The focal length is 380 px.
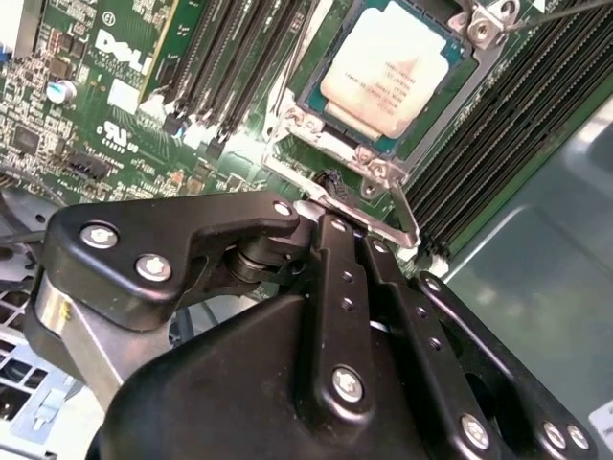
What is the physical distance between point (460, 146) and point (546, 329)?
8.7 cm

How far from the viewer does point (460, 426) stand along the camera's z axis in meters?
0.07

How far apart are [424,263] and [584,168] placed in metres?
0.08

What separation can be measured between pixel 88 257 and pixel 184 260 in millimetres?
18

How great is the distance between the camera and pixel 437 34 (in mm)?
153

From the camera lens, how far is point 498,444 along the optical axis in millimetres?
68

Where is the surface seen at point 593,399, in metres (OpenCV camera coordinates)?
(0.090, 0.054, 0.117)

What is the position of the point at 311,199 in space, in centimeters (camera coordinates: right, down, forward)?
(0.3, -1.1, 15.5)

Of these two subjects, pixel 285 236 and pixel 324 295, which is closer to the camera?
pixel 324 295

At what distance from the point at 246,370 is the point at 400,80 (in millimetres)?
137

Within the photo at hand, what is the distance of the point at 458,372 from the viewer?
0.08 metres

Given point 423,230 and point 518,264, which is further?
point 423,230

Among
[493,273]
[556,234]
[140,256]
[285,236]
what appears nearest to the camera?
[140,256]

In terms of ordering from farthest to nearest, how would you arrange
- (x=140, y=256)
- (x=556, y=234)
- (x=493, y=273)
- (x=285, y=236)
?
(x=493, y=273)
(x=556, y=234)
(x=285, y=236)
(x=140, y=256)

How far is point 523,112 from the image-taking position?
17.1 cm

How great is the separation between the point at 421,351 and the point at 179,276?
5.4cm

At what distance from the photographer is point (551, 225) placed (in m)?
0.17

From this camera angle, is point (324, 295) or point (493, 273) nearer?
point (324, 295)

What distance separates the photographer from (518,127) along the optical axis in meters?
0.17

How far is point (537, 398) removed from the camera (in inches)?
3.60

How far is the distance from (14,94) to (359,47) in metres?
0.16

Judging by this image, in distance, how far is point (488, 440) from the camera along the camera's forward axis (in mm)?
66

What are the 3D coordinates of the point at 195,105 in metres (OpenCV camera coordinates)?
(-0.049, -0.054, 0.169)
